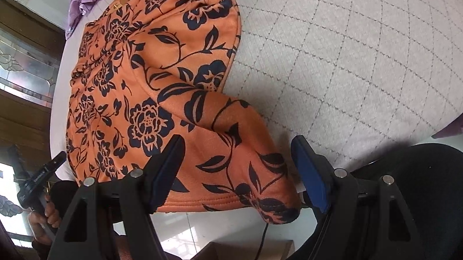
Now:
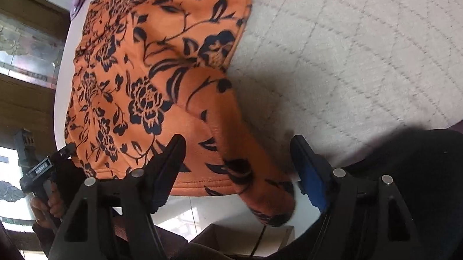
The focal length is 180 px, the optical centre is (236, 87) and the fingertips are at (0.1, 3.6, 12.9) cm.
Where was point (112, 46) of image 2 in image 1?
[110, 72]
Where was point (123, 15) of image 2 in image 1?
[119, 40]
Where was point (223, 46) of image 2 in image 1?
[215, 75]
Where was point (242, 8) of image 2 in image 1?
[232, 38]
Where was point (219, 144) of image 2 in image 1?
[216, 165]
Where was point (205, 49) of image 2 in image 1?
[199, 79]
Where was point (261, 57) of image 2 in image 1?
[251, 85]
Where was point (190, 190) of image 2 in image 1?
[189, 207]
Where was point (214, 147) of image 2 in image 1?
[211, 169]
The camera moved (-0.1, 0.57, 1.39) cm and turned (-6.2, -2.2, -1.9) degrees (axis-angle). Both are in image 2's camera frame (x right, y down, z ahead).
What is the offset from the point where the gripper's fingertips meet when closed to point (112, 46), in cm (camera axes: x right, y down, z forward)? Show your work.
Match in image 1: (110, 72)
Lens distortion: too large to triangulate
Estimated depth ≈ 20.4 cm
Right of the camera ≈ -17.3 cm
Down from the camera ≈ -5.8 cm
Offset = (right, down, depth) − fingertips = (-17.3, -5.8, 20.4) − (0.1, 3.6, 12.9) = (-17.4, -9.4, 7.5) cm
Between the fingers? no
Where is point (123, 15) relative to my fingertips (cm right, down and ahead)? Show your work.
Match in image 1: (119, 40)
Lens distortion: too large to triangulate
Estimated depth ≈ 23.7 cm
Right of the camera ≈ -18.7 cm
Down from the camera ≈ -12.0 cm
Offset = (right, down, depth) − fingertips = (-18.7, -12.0, 23.7) − (0.1, 3.6, 12.9) = (-18.8, -15.6, 10.8) cm
Between the fingers? no
